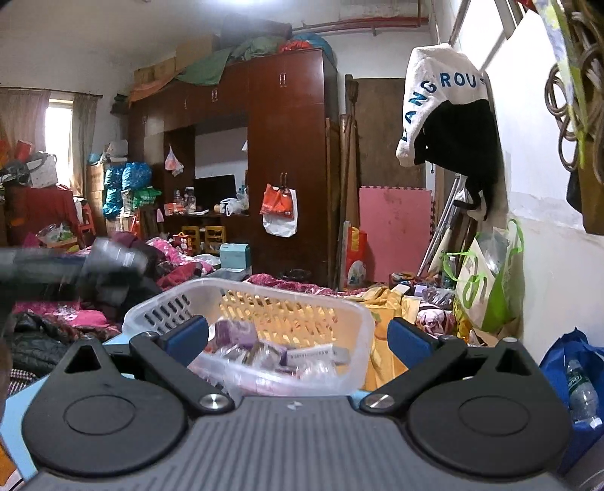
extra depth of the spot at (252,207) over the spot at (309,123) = 0.4 metres
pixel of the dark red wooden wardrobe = (291,144)
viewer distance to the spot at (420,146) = 1.0 metres
